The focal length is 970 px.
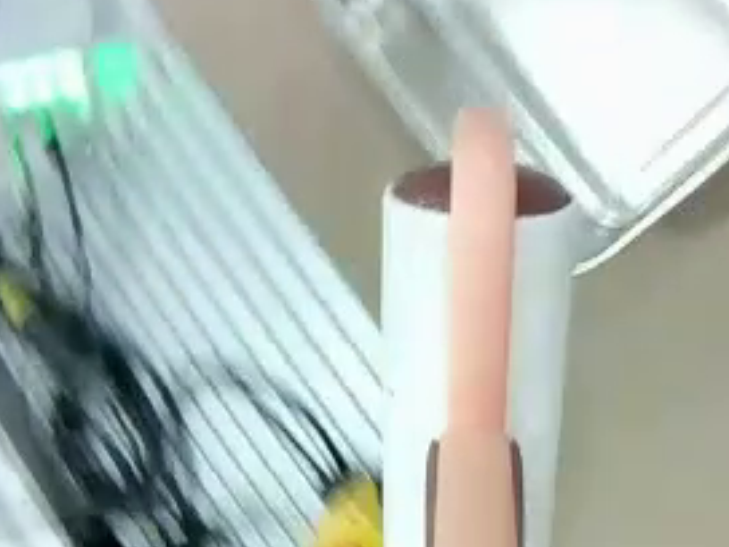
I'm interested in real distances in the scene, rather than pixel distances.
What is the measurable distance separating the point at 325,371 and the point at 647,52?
0.41 metres

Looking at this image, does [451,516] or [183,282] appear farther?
[183,282]

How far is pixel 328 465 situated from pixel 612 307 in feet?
1.25

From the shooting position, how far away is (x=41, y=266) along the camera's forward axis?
909mm

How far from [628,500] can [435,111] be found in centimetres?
19.1

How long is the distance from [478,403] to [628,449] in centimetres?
26.0

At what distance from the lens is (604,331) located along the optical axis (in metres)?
0.41

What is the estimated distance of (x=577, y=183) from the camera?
39.3 cm

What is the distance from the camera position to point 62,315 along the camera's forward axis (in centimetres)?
87.8

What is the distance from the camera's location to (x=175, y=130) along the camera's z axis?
0.76 metres

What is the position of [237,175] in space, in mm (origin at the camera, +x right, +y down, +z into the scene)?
(-96, -74, 730)

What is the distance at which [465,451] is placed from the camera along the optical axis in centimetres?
16.9

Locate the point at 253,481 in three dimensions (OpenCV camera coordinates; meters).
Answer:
(-0.095, 0.170, 0.795)

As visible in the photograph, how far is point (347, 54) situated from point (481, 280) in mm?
309

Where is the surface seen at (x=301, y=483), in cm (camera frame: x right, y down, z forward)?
(-5.2, 16.5, 75.9)

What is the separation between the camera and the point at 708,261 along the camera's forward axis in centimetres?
37.1

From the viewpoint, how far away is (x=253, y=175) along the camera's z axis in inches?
28.39

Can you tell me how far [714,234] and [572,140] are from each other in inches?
2.80

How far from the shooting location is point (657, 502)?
1.333ft
